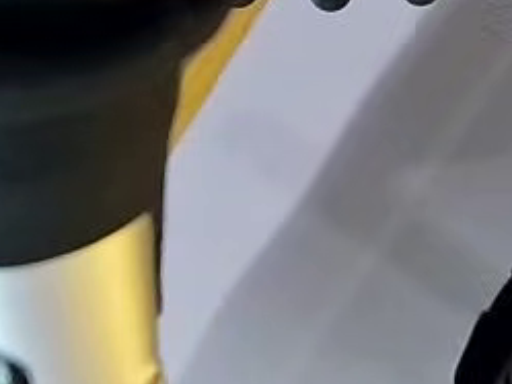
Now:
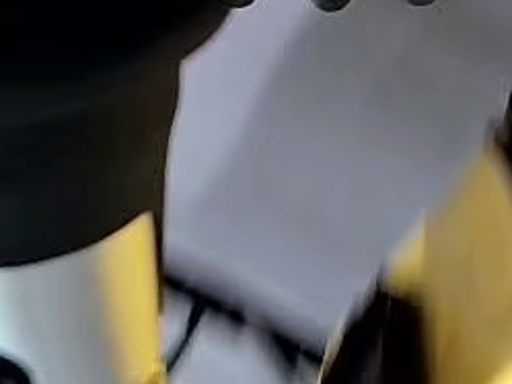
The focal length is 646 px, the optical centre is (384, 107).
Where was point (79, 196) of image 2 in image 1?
on the gripper
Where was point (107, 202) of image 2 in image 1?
on the gripper
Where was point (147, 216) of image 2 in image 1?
on the gripper
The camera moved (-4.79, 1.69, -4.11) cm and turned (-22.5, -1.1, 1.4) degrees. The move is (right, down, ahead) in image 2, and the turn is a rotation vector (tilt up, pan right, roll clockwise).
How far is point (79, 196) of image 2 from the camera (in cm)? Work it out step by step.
In image 1: it moves with the camera, so can't triangulate
Estimated depth ≈ 6.2 cm
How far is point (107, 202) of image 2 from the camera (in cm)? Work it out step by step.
In image 1: it moves with the camera, so can't triangulate
Estimated depth ≈ 6.5 cm
